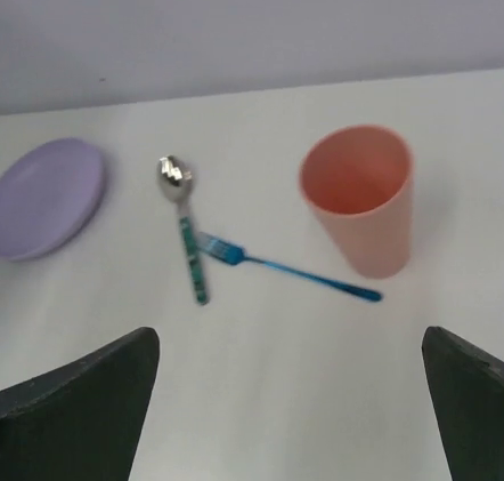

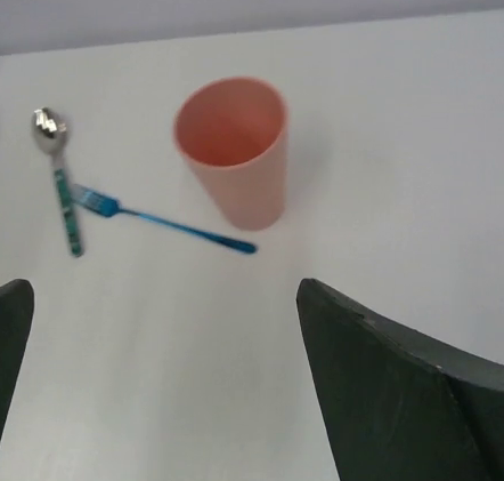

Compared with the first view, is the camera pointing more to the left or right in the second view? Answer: right
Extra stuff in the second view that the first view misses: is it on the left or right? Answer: right
